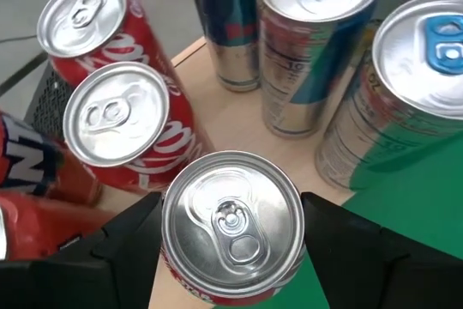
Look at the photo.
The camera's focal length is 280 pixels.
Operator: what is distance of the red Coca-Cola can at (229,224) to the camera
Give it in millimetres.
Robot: 103 mm
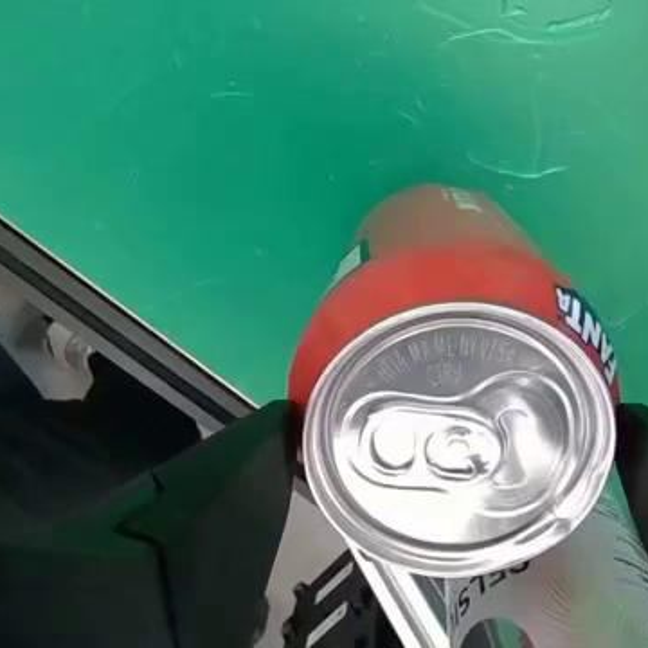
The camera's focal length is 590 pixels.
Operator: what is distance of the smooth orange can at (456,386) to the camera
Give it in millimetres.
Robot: 97 mm
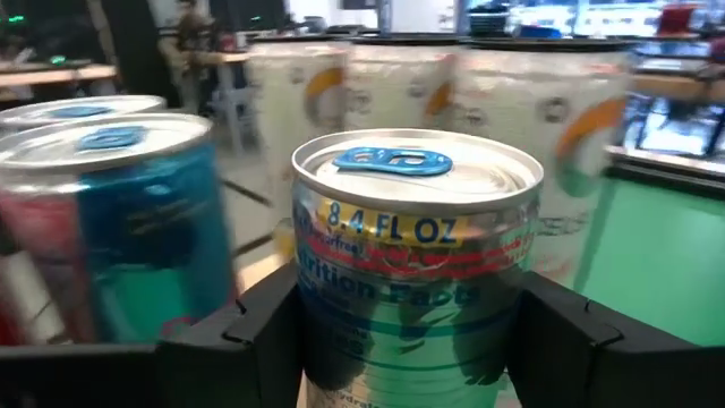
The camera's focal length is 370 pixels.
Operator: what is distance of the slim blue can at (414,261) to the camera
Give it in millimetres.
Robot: 64 mm
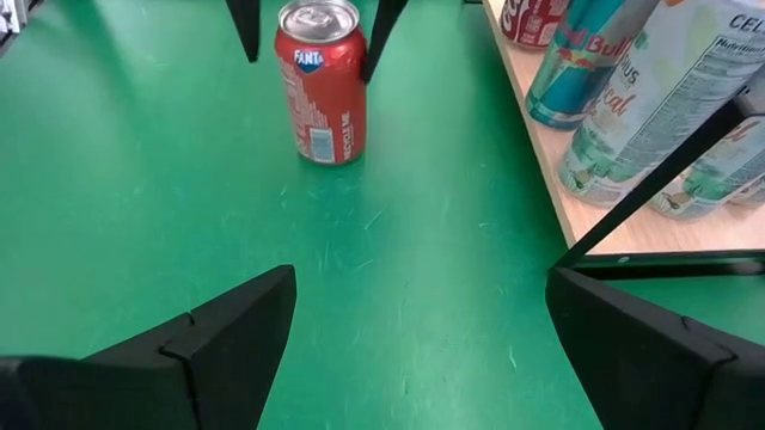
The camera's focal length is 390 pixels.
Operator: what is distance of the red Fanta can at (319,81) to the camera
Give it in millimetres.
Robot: 267 mm
